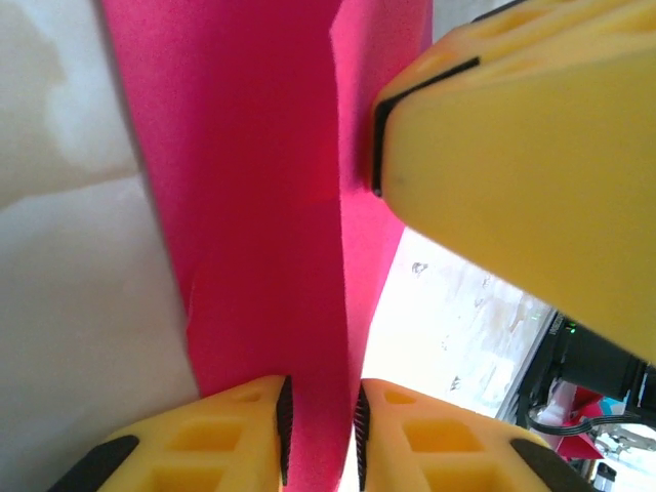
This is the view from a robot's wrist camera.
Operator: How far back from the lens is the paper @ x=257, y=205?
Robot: 7.4 cm
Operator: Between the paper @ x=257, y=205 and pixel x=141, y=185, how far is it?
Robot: 2.0 cm
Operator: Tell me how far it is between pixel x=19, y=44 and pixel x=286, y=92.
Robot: 3.7 cm
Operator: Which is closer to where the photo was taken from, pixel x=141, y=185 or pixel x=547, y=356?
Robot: pixel x=141, y=185
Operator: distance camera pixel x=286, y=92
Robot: 6.8 cm
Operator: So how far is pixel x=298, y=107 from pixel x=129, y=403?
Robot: 5.9 cm
